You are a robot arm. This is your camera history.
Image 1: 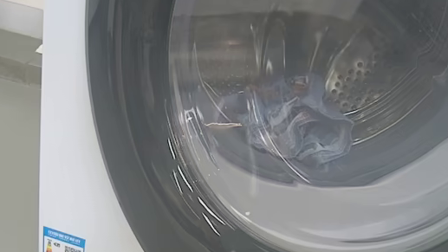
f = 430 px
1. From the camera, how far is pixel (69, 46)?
About 46.2 centimeters
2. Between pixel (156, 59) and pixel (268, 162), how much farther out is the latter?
About 7.0 centimeters
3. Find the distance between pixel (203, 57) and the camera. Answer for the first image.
About 48.6 centimeters
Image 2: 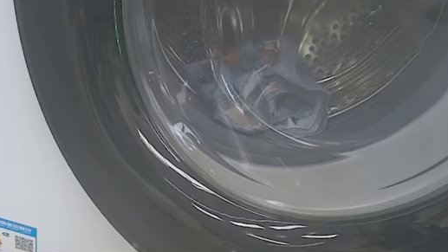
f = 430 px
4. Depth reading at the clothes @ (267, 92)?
About 47.7 centimeters
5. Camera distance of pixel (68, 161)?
About 41.7 centimeters
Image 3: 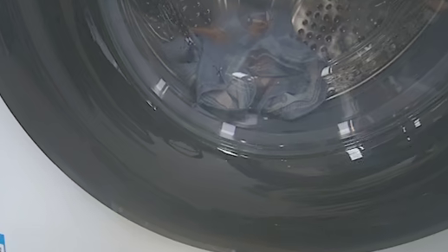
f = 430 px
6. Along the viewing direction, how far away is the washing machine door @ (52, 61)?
About 32.0 centimeters
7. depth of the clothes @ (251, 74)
About 42.3 centimeters
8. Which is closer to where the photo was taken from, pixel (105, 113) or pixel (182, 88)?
Pixel (105, 113)
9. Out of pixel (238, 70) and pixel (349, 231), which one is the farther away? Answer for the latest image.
Pixel (238, 70)
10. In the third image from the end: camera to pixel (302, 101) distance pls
About 53.4 centimeters
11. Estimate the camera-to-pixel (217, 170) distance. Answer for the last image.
About 36.6 centimeters
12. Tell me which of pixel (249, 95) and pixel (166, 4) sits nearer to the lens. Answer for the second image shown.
Pixel (166, 4)
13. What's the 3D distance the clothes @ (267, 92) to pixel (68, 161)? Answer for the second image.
About 22.4 centimeters
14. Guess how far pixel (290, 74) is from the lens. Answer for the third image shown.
About 41.4 centimeters
